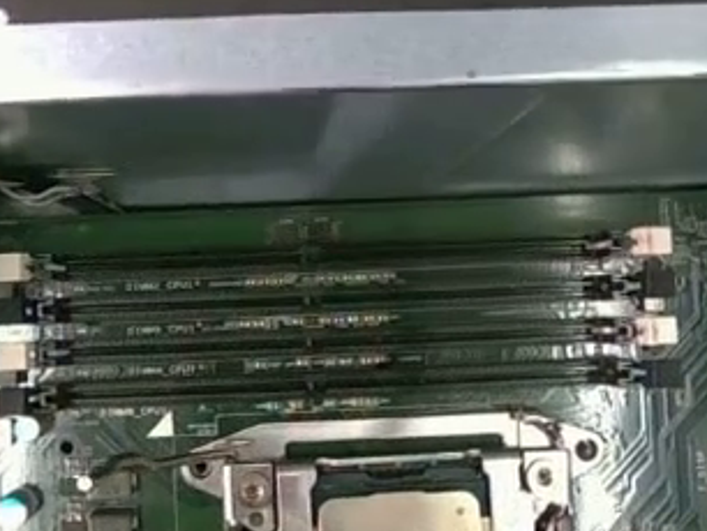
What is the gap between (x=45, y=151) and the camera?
0.16m

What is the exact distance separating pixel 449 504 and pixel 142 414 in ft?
0.25

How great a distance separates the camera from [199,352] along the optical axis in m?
0.22

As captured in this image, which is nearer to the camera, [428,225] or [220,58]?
[220,58]

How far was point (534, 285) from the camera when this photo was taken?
23.0 centimetres

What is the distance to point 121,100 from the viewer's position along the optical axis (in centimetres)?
7.6

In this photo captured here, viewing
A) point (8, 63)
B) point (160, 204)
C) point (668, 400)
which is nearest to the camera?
point (8, 63)

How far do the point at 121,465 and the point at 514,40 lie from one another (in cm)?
16.7

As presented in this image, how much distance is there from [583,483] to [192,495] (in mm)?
95

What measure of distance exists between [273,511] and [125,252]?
0.233 feet

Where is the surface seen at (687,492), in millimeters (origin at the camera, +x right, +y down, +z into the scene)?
(81, 56, 235)

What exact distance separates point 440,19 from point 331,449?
0.16 meters

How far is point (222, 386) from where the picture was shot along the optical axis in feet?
0.72

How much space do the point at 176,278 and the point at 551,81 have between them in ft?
0.50

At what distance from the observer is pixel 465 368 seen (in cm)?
22.7

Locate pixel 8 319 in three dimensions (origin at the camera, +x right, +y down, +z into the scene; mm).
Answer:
(-78, 12, 200)

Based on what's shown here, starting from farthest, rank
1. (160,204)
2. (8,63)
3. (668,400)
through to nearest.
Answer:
(668,400) > (160,204) > (8,63)

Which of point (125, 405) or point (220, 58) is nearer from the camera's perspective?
point (220, 58)

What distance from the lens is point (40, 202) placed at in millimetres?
199

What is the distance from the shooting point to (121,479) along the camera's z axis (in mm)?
215

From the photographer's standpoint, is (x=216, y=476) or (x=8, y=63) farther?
(x=216, y=476)

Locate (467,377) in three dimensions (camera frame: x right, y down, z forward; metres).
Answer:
(0.027, 0.027, 0.227)

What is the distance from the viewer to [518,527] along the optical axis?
22.1 cm
